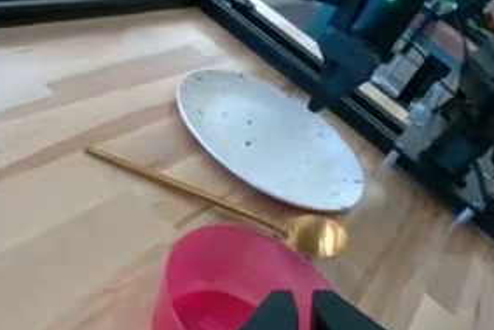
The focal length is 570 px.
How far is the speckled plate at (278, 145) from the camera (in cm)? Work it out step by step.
True span ≈ 20.8 cm
Edges: (177, 93), (364, 187)
Apparent span = √((364 - 177)² + (187 - 93)²) = 209 px
Depth = focal length × true span / apparent span = 570 × 20.8 / 209 = 56.7 cm
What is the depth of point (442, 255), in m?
0.577
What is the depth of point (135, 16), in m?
0.620
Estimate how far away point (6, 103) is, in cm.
40.5
